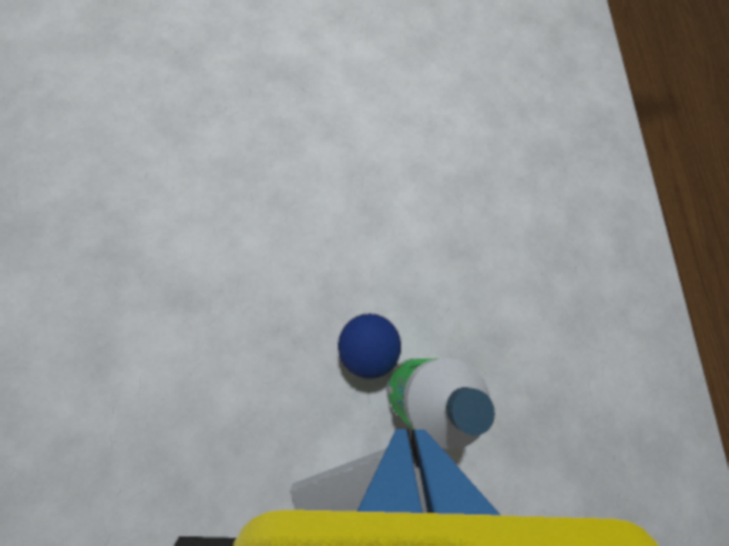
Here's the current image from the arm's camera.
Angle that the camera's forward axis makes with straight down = 15 deg
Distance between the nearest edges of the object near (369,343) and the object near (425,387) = 0.6 cm
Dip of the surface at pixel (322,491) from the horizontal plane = 0 deg
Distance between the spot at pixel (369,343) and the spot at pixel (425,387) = 7.3 cm
